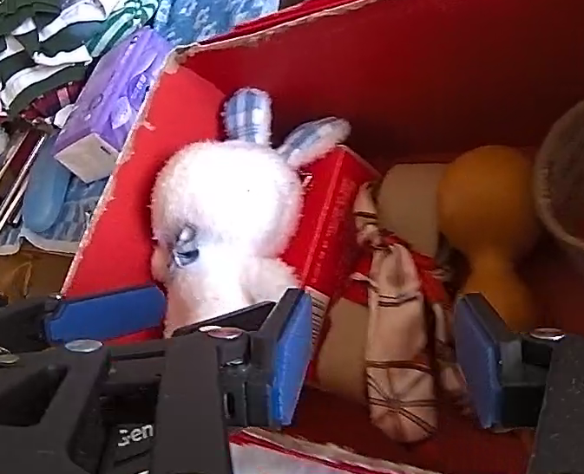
(1) Depth to the point at <300, 127>, please.
(1) 14.4 in
(2) 41.3 in
(3) 29.1 in
(4) 20.5 in
Solution: (1)
(2) What distance separates the point at <515, 32> from the camera?
(1) 27.5 in
(2) 16.4 in
(3) 9.8 in
Solution: (3)
(3) how far apart the point at <176, 400> and the point at <473, 226>
(1) 20.4 in
(2) 31.4 in
(3) 13.2 in
(4) 8.6 in
Solution: (4)
(4) please estimate depth for the point at <232, 80>
(1) 21.8 in
(2) 14.6 in
Solution: (2)
(5) Is the point at <473, 226> further back in the scene than the point at <176, 400>?
(1) Yes
(2) No
Solution: (1)
(6) Tell me the distance from the viewpoint to the point at <413, 23>.
(1) 10.5 in
(2) 6.1 in
Solution: (1)
(7) Work out how far the point at <461, 3> is from the camera's viewpoint.
(1) 9.7 in
(2) 4.5 in
Solution: (1)
